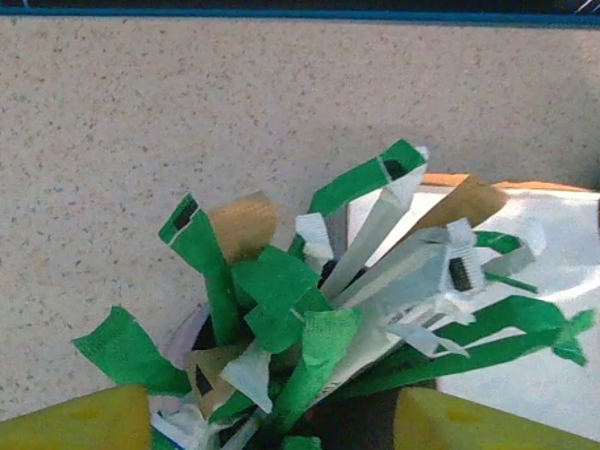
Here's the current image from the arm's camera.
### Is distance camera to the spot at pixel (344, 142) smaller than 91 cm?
yes

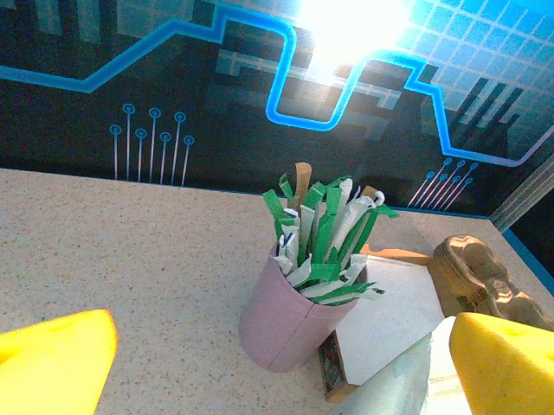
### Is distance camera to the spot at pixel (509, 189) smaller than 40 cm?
no

